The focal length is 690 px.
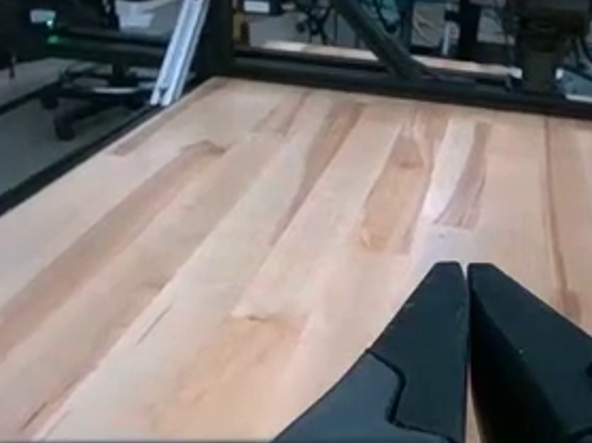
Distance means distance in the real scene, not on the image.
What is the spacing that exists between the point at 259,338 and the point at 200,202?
0.559 ft

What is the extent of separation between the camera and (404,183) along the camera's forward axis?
55.4cm

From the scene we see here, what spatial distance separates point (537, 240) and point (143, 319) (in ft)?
0.875

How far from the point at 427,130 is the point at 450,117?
0.048 meters

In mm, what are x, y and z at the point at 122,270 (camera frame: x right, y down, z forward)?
(-102, 29, 444)

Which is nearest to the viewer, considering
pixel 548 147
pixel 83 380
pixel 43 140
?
pixel 83 380

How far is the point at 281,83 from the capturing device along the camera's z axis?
2.584 feet

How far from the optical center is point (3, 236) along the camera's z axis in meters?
0.481

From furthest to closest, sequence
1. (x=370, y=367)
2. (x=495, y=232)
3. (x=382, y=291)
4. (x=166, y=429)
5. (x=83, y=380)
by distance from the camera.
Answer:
(x=495, y=232) > (x=382, y=291) > (x=83, y=380) > (x=166, y=429) > (x=370, y=367)

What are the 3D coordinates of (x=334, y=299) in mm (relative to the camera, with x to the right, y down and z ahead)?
(24, 46, 413)

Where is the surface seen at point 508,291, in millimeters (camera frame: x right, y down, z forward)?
(28, 9, 89)

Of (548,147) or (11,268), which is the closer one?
(11,268)

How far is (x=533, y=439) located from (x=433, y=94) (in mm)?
708

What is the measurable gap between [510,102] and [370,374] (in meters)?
0.701

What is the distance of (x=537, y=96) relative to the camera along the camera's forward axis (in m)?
0.713

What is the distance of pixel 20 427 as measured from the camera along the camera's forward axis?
33.1 cm

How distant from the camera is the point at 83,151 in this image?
60.6cm

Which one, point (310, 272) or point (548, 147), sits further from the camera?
point (548, 147)

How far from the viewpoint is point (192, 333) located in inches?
15.26

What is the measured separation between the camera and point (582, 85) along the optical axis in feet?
2.360

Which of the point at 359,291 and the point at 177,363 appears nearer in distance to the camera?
the point at 177,363

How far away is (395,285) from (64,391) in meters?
0.189

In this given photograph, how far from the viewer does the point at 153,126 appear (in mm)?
665
